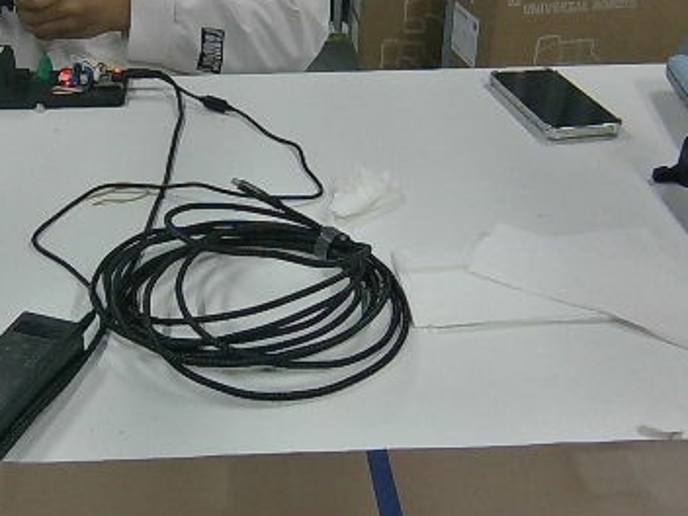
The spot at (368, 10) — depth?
111.5 inches
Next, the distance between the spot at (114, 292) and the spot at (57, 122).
13.5 inches
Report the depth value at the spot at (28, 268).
27.2 inches
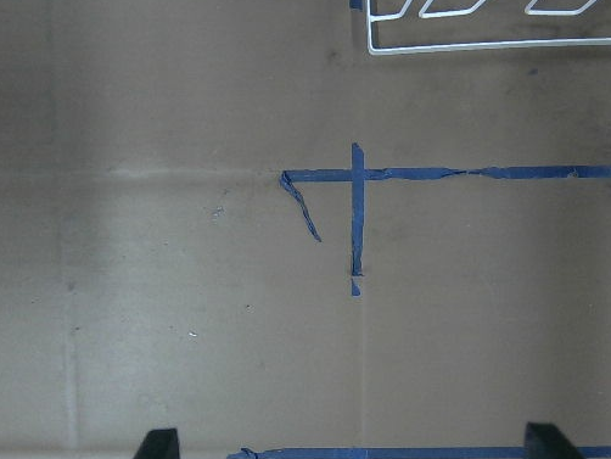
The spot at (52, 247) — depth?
18.9 inches
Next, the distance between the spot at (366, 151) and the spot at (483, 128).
3.8 inches
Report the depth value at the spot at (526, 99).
18.3 inches
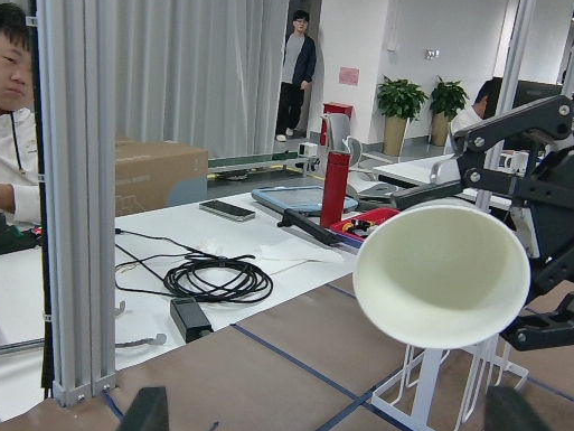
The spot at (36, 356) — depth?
31.2 inches
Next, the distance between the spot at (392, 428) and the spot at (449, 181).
16.4 inches
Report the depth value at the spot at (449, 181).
12.3 inches
